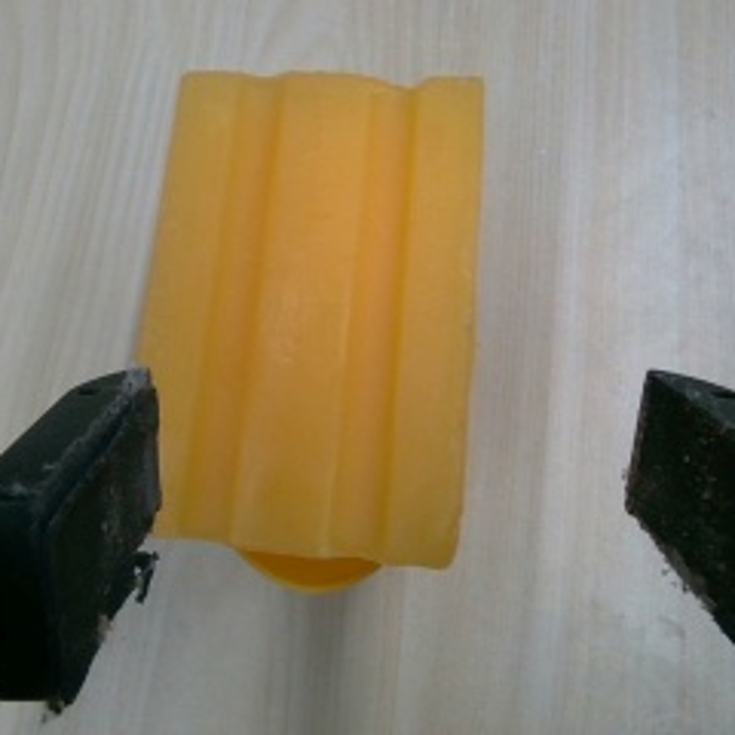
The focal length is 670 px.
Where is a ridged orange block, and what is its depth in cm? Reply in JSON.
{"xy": [307, 338], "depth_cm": 13.7}
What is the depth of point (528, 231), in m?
0.228
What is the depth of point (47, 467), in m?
0.070
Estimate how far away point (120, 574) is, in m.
0.083
